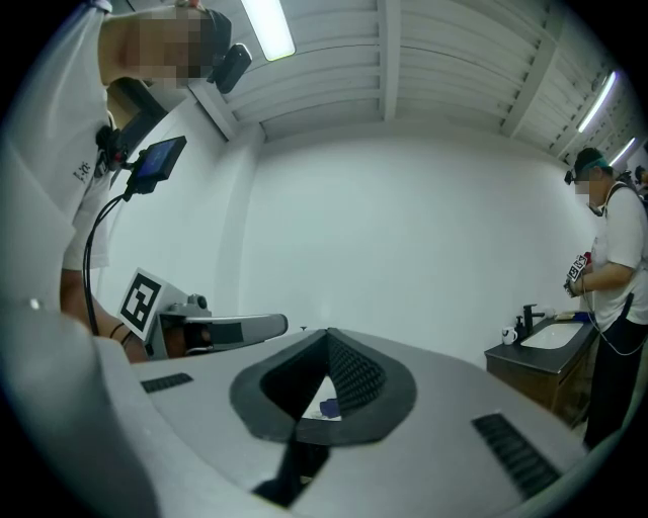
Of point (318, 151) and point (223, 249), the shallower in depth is point (223, 249).
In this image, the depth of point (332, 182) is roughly 42 inches.
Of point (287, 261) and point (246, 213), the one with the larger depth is point (246, 213).
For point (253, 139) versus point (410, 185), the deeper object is point (253, 139).
